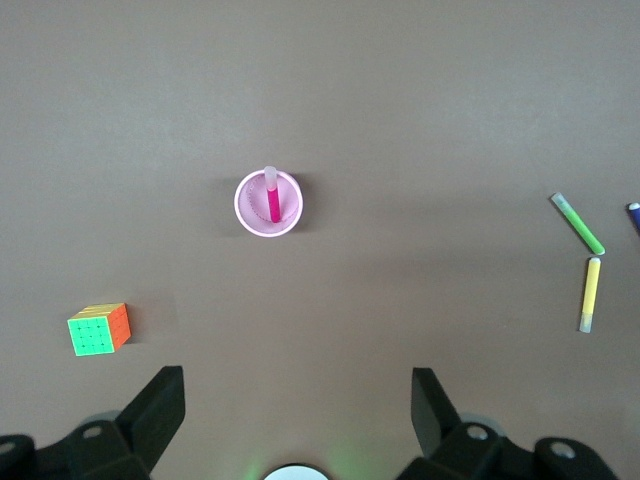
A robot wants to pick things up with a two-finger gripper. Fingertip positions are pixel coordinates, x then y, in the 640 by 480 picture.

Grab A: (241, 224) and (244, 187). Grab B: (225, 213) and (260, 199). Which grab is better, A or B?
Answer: B

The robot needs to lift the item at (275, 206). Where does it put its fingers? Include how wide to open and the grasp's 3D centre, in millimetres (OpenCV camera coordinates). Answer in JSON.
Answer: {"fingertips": [[262, 194], [301, 177]], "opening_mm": 57, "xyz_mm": [-55, -79, 522]}

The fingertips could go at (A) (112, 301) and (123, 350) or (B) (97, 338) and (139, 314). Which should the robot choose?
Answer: A

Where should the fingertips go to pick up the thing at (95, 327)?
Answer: [[82, 306], [124, 346]]

